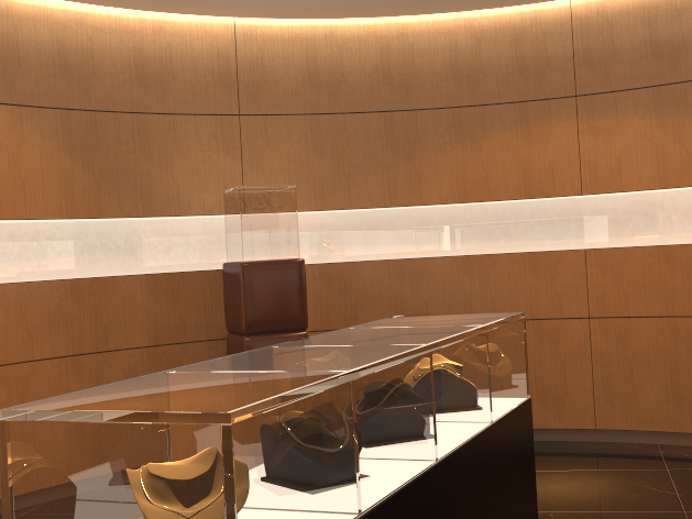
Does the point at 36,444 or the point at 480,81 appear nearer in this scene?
the point at 36,444

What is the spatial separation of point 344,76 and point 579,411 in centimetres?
311

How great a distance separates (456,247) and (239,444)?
18.5 ft

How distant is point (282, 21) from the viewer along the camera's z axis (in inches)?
293

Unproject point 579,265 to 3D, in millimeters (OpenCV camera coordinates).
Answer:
(1748, 45, 7253)

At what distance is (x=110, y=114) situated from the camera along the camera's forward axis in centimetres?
686

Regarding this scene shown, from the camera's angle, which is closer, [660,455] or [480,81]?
[660,455]

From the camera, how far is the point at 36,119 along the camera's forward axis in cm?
650

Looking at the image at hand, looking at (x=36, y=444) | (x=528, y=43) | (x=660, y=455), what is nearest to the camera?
(x=36, y=444)

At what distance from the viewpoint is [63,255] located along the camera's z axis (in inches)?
261

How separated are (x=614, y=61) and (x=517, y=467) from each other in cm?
407

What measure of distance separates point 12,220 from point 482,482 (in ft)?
13.2

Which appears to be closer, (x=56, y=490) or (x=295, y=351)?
(x=56, y=490)

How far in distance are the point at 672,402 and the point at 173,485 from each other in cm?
564

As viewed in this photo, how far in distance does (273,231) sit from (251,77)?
1.45 m

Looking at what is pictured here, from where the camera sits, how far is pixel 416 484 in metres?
2.90

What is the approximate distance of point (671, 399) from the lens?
695cm

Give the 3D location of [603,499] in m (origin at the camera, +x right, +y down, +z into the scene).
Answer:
(1.50, 1.40, 5.68)

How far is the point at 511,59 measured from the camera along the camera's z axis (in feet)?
24.2

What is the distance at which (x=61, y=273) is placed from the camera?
6.60 metres

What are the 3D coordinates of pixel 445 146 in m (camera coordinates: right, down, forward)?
(0.77, -0.87, 7.51)

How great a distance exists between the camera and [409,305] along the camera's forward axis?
7.55m

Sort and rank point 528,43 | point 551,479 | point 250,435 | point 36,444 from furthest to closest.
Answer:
point 528,43 > point 551,479 > point 36,444 > point 250,435
